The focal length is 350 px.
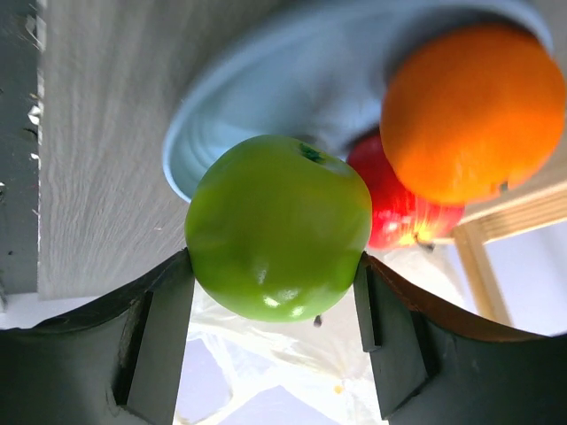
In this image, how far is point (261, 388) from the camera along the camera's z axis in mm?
489

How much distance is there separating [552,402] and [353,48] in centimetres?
14.0

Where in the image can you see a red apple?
[399, 213]

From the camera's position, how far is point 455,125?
13.0cm

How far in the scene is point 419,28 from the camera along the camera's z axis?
14.1 cm

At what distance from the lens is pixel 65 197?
0.799 feet

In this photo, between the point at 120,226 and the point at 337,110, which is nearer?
the point at 337,110

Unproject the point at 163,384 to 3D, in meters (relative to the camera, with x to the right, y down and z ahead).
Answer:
(-0.033, 0.047, 0.093)

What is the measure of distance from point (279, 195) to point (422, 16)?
0.092m

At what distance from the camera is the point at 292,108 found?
182 mm

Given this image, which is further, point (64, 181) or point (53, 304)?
point (53, 304)

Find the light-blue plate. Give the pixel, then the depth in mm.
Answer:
(292, 71), 154 mm

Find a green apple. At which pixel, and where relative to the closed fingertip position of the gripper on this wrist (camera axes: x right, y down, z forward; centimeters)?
(279, 240), offset (0.1, -0.9, -3.6)

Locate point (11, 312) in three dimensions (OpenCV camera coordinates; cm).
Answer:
(-45.5, 16.8, 57.2)

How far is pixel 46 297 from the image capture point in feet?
1.828

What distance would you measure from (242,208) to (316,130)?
10.9 centimetres

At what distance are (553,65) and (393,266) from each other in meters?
0.323

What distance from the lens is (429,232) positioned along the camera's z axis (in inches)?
8.18

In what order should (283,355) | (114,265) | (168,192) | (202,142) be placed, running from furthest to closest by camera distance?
(114,265)
(283,355)
(168,192)
(202,142)

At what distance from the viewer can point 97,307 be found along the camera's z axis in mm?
80
